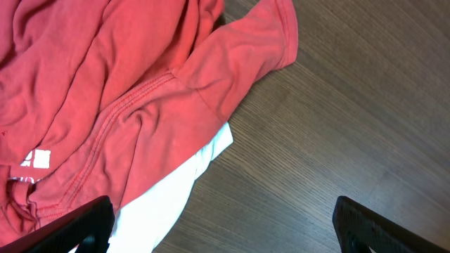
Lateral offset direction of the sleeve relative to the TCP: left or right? right
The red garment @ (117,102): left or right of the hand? left
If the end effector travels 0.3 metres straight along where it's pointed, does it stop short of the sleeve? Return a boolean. false
